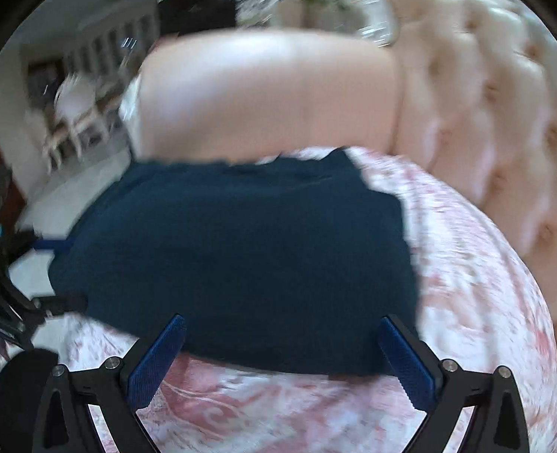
[request] Estimate the distance from the camera to the sweater at 240,259. Reply in plain English.
[reply] About 13.3cm from the camera.
[request] Pixel 230,98: more than 69cm from the lens or not?
[reply] no
[request] Estimate how far from the lens pixel 299,405 is. Reply in plain English.
[reply] 9.0cm or so.
[request] What depth would a depth sensor at the camera report for pixel 110,133? Reply in plain English.
[reply] Estimated at 224.9cm.
[request] Is pixel 138,183 more distant from the camera than 39cm?
[reply] no
